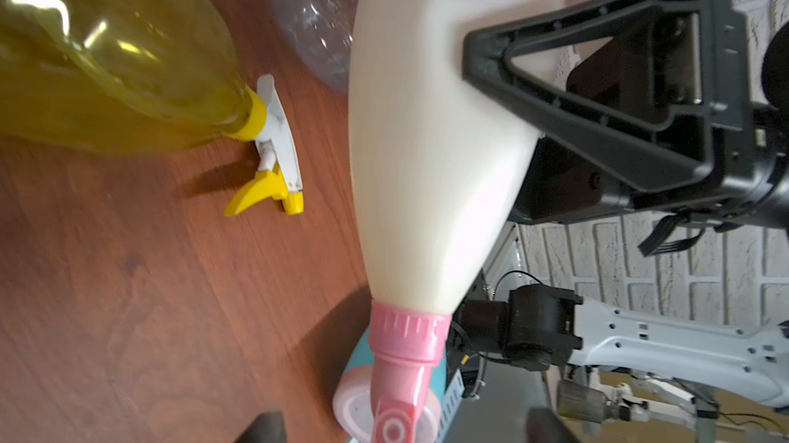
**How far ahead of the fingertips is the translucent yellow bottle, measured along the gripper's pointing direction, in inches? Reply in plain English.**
Approximately 2.6in.

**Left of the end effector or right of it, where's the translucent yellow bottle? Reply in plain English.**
Looks like left.

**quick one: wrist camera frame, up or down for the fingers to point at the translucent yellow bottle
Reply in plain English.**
Up, as the camera sees it.

